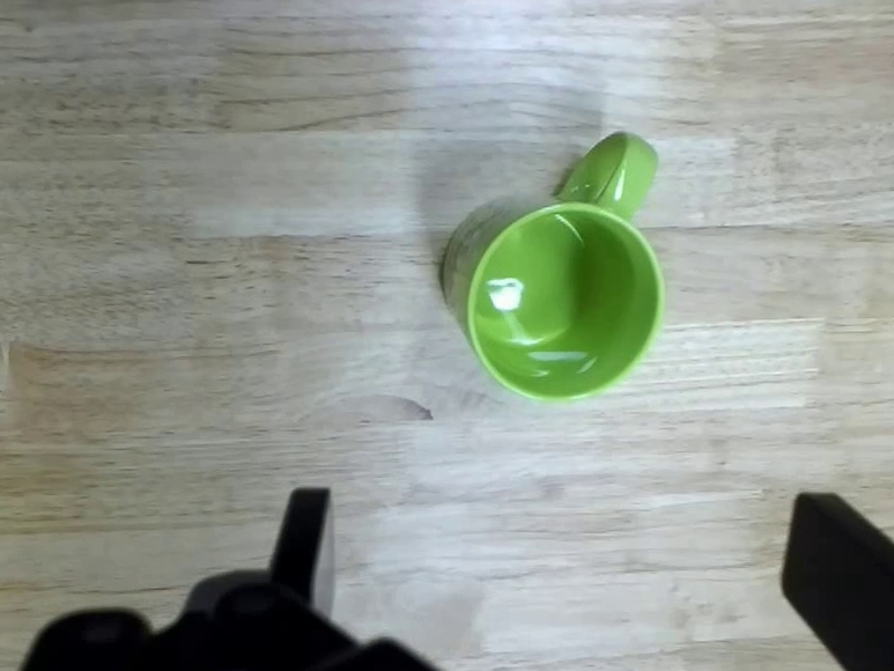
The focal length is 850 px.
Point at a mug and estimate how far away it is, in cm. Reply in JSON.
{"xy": [569, 301], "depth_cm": 44.8}
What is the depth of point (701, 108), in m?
0.43
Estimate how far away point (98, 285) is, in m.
0.44
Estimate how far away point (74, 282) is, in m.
0.44
